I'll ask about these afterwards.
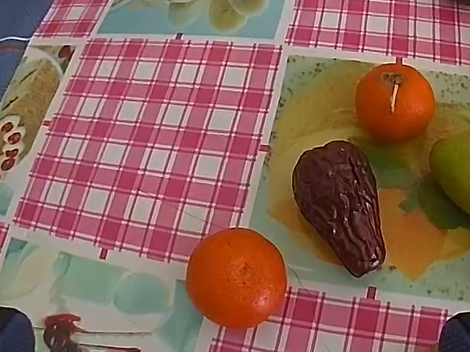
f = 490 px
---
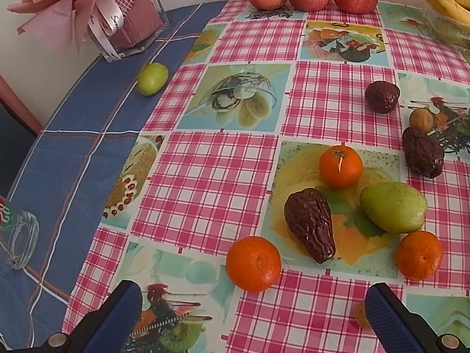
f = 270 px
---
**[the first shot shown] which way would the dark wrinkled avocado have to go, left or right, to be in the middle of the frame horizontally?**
left

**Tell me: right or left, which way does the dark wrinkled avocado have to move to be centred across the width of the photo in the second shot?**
left

